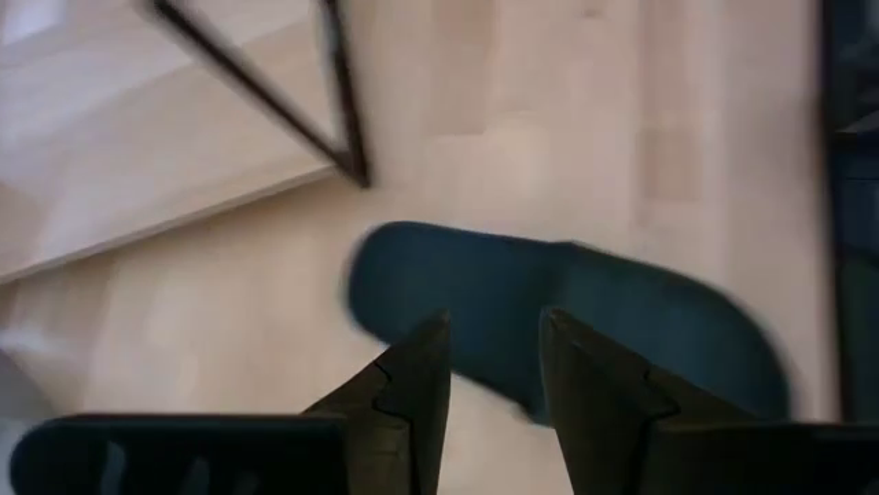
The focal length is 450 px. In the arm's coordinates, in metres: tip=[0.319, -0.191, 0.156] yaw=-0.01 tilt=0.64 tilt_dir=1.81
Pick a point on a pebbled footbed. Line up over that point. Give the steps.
Pebbled footbed: pixel (429, 268)
Where the gripper would land: (509, 353)
Error right in the picture ≈ -0.044 m
Error up in the picture ≈ 0.050 m
Picture right, in the arm's axes = (cos(yaw), sin(yaw)) = (cos(-0.01), sin(-0.01)) = (1.000, -0.010)
Picture up, in the arm's axes = (-sin(yaw), cos(yaw)) = (0.010, 1.000)
Move = error right × picture right + error up × picture up = -0.044 × (1.000, -0.010) + 0.050 × (0.010, 1.000) = (-0.043, 0.050) m
New position = tip + move = (0.319, -0.191) + (-0.043, 0.050) = (0.276, -0.141) m
Distance to move = √((-0.043)² + 0.050²) = 0.066 m
Already lined up (within 0.02 m)? 0.066 ≥ 0.02, so no
